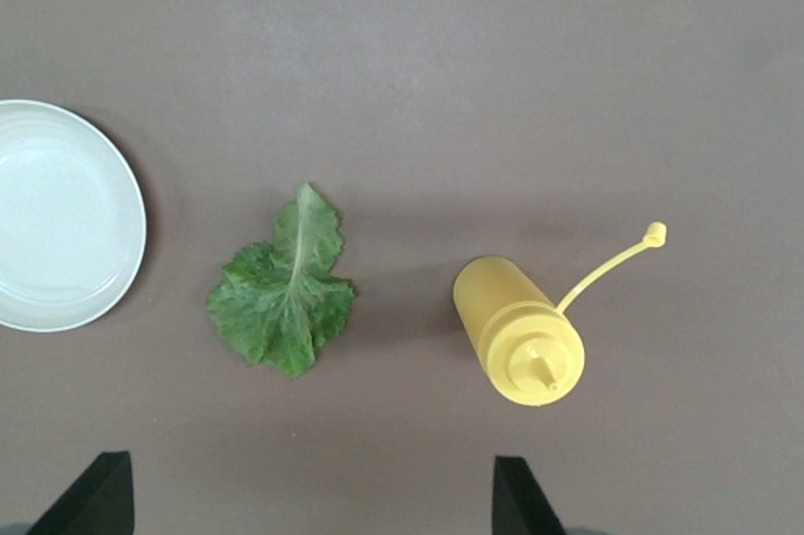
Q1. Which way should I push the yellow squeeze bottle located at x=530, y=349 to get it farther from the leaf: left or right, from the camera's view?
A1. right

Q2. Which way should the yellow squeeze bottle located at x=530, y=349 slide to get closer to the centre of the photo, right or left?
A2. left

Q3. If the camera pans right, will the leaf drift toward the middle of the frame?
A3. no

